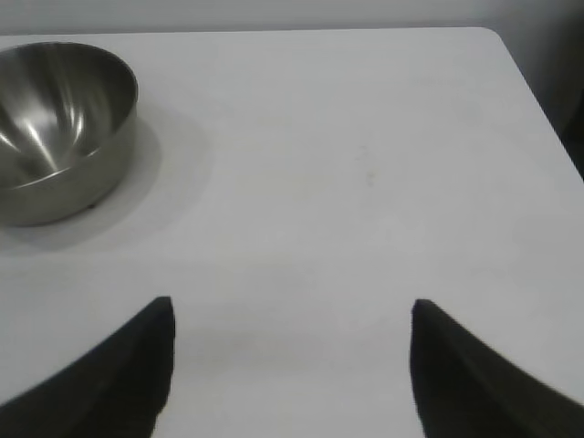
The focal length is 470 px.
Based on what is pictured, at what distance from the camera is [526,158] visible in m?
0.454

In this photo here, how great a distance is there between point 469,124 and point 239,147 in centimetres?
23.9

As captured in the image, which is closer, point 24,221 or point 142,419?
point 142,419

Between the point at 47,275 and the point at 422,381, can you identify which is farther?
the point at 47,275

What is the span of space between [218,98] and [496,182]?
30.3 cm

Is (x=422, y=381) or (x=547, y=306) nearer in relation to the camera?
(x=422, y=381)

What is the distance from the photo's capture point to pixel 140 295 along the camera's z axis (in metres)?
0.359

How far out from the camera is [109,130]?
0.464 meters

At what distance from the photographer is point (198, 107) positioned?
1.686 ft

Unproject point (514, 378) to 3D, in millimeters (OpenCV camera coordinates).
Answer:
(39, 30, 84)

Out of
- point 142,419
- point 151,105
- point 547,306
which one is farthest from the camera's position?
point 151,105

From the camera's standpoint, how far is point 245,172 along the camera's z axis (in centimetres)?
44.5

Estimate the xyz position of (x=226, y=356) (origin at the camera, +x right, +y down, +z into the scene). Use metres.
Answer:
(-0.047, 0.102, 0.325)

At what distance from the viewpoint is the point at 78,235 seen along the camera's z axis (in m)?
0.398

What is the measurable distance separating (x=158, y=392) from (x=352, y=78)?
1.607ft

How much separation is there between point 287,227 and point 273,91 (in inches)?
7.86

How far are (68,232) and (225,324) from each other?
166 mm

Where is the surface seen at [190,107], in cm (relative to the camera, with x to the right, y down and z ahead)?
(-11.5, -11.2, 51.4)

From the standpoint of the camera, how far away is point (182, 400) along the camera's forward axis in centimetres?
30.6

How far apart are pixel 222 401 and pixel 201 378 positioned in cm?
2.2

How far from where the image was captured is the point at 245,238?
1.290 feet

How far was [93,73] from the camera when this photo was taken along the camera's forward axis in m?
0.460

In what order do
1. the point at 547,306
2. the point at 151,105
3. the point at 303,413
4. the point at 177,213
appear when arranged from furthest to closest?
the point at 151,105 → the point at 177,213 → the point at 547,306 → the point at 303,413
